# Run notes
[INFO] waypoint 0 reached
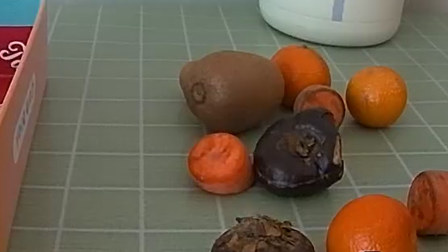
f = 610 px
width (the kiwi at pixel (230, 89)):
0.060 metres
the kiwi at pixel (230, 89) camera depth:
0.333 metres
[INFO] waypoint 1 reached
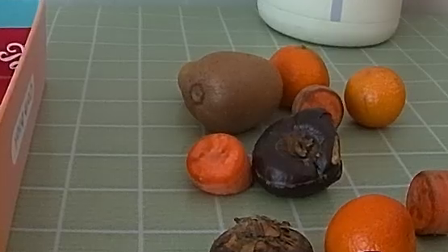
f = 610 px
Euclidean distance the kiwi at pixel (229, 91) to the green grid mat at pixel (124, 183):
0.079 metres
